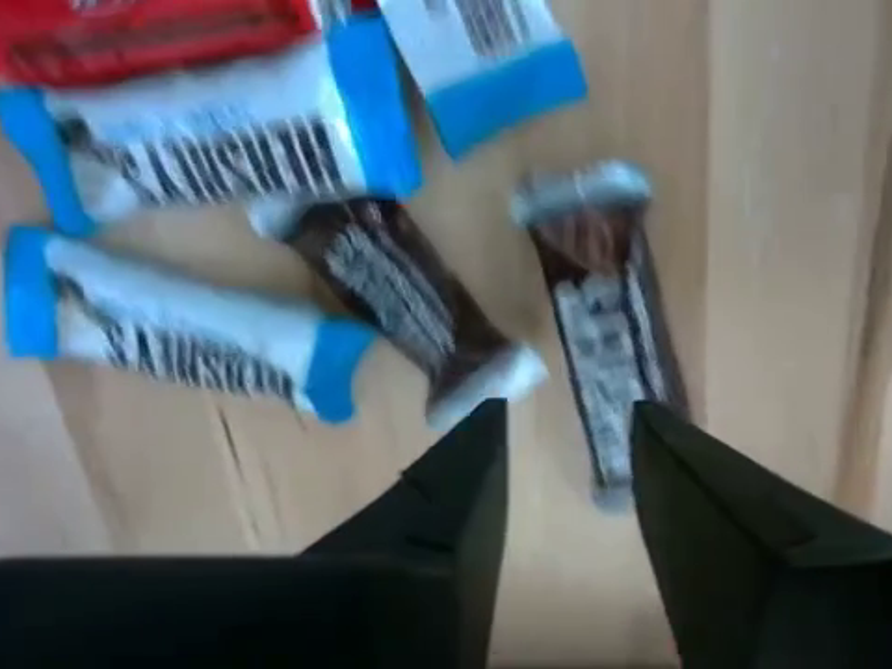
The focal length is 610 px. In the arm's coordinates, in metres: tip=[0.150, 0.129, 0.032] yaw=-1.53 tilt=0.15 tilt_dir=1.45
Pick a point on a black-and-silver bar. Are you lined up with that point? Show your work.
Black-and-silver bar: pixel (608, 363)
Spot straight below the gripper: (595, 360)
Offset right in the image ≈ 0.003 m
Offset up in the image ≈ 0.000 m
Image right, in the arm's axes = (cos(yaw), sin(yaw)) = (cos(-1.53), sin(-1.53)) = (0.041, -0.999)
Image up, in the arm's axes = (-sin(yaw), cos(yaw)) = (0.999, 0.041)
Move = offset right * image right + offset up * image up = 0.003 * (0.041, -0.999) + 0.000 * (0.999, 0.041) = (0.000, -0.003) m
Goal = tip + move = (0.150, 0.129) + (0.000, -0.003) = (0.150, 0.126) m
Length of the move = sqrt(0.000^2 + (-0.003)^2) = 0.003 m
Lined up (within 0.02 m)? 0.003 < 0.02, so yes
